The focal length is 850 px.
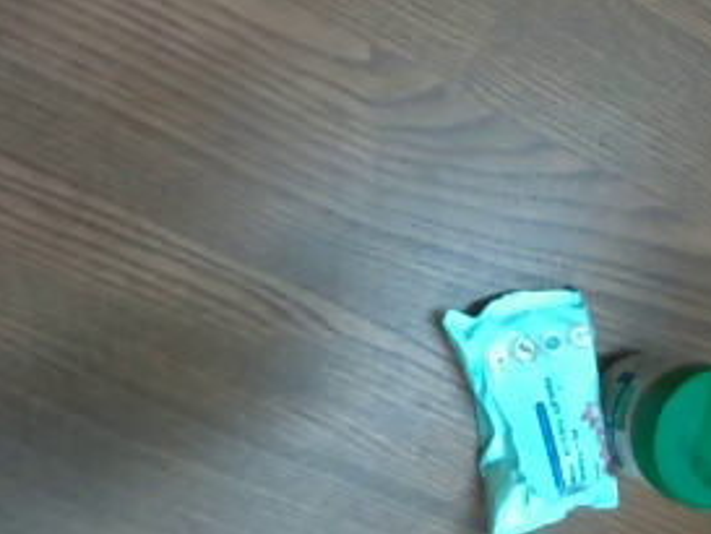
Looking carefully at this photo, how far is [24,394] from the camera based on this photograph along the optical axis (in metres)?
0.41

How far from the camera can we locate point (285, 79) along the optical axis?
0.43m

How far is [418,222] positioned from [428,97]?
0.06 meters

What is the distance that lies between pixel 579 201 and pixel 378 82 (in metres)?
0.12

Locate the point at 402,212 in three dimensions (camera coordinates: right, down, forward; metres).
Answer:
(0.025, -0.027, 0.431)

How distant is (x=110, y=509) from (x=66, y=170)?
158mm

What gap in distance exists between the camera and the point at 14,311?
41.1 cm

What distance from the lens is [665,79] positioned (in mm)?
448

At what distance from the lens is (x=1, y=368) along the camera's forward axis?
410 millimetres

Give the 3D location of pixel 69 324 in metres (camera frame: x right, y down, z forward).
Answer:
(-0.129, 0.028, 0.413)

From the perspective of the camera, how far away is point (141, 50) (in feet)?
1.38

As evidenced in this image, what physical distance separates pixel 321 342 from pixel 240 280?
4.9cm

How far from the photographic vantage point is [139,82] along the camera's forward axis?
1.378 ft

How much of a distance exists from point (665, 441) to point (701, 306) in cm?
12.1

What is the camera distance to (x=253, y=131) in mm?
425

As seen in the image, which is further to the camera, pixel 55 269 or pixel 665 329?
pixel 665 329

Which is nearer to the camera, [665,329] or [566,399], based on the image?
[566,399]

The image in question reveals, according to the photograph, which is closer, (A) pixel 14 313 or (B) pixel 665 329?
(A) pixel 14 313

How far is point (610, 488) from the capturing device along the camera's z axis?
410mm

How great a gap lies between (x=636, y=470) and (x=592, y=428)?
0.03m

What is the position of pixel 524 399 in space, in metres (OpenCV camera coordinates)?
(0.083, 0.065, 0.405)
